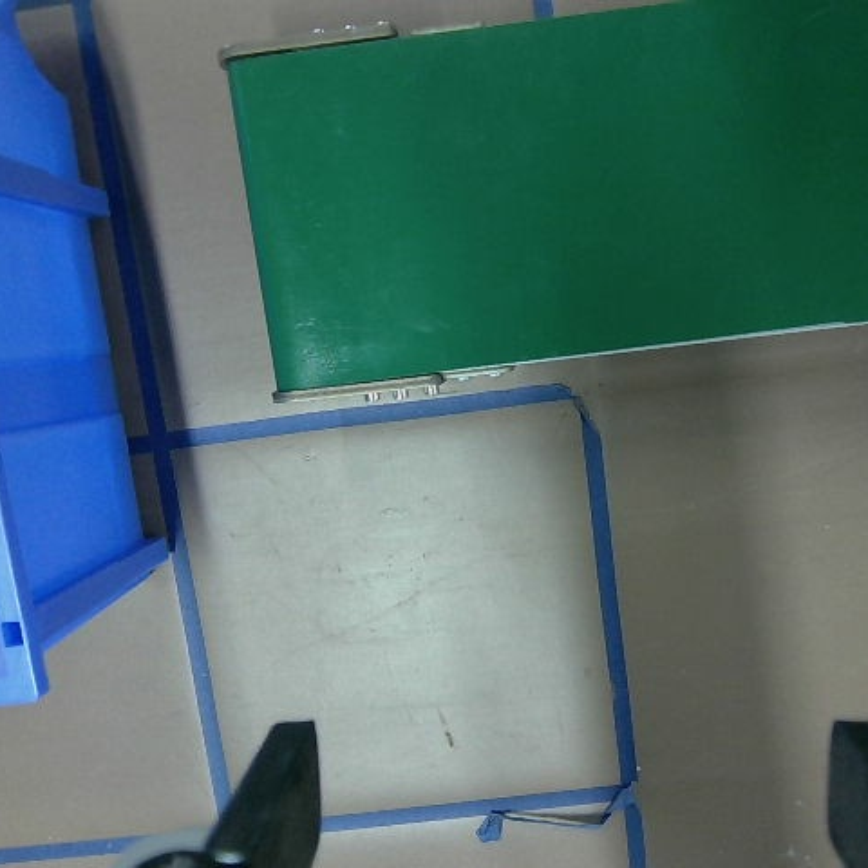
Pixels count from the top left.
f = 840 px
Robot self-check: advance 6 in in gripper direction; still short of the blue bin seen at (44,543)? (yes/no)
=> yes
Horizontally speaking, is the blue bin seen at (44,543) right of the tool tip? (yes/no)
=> no
